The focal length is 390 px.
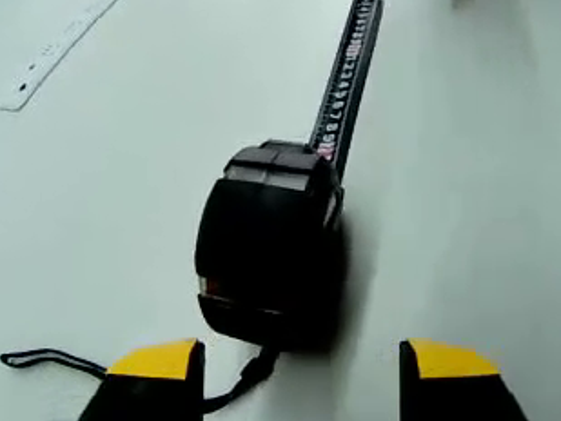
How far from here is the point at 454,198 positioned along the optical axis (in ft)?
0.692

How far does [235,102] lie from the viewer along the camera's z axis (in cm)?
27.2

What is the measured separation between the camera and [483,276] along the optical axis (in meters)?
0.186

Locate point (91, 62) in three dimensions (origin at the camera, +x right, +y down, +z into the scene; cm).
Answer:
(-19.4, -14.2, 33.2)

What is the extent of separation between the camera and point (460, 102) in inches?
9.66

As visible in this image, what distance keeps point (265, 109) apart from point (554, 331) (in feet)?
0.771

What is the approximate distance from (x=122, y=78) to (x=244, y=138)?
0.147 m

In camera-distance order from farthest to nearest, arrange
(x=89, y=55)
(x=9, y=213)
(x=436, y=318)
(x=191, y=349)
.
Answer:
(x=89, y=55) → (x=9, y=213) → (x=436, y=318) → (x=191, y=349)

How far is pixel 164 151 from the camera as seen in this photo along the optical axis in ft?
0.847

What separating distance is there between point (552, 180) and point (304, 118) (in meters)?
0.176

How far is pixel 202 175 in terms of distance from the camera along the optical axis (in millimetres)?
244

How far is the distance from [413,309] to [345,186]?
8.3cm

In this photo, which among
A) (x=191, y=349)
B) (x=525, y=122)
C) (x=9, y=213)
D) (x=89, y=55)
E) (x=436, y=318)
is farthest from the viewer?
(x=89, y=55)

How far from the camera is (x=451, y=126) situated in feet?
0.774

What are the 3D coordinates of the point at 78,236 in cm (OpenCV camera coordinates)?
(-13.6, 2.1, 23.4)

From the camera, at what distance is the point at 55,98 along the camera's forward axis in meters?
0.314

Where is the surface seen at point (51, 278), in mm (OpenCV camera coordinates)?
(-152, 49, 221)

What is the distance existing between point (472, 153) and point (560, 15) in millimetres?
250

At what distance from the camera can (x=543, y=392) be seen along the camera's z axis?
14.8cm

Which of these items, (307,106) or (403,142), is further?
(307,106)

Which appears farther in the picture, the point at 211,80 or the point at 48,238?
the point at 211,80

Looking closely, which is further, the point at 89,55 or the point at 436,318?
the point at 89,55

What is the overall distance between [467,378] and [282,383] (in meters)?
0.113
